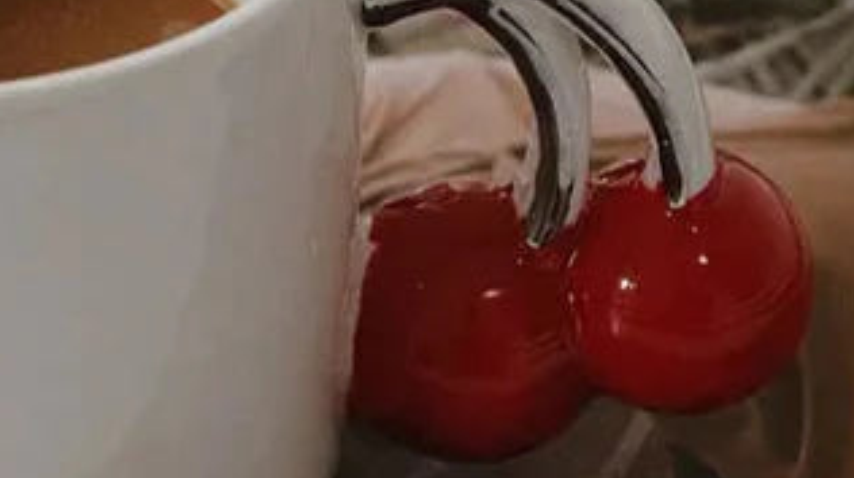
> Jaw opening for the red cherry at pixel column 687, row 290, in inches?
Approximately 0.9 inches.
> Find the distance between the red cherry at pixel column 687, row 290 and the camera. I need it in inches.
Approximately 19.5 inches.
